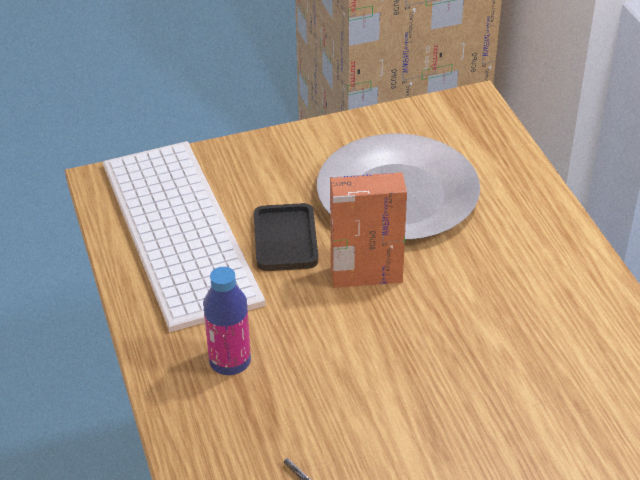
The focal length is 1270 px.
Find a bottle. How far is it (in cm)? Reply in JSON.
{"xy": [226, 323], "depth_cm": 151.4}
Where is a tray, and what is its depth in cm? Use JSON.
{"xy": [285, 237], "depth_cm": 175.7}
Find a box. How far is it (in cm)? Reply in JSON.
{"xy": [367, 229], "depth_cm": 162.1}
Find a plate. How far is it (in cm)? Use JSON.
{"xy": [426, 174], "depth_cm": 185.2}
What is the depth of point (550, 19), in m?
2.721
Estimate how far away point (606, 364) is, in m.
1.584
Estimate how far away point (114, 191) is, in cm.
182.2
